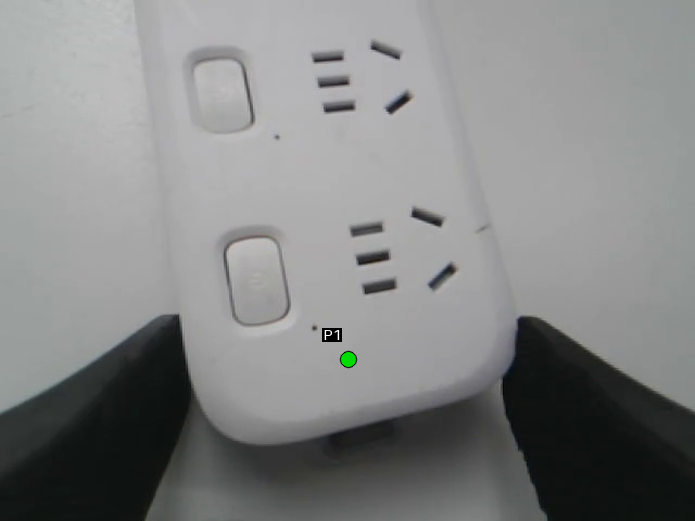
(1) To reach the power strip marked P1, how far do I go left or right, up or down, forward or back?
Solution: left: 1 mm, then up: 18 mm, then back: 20 mm
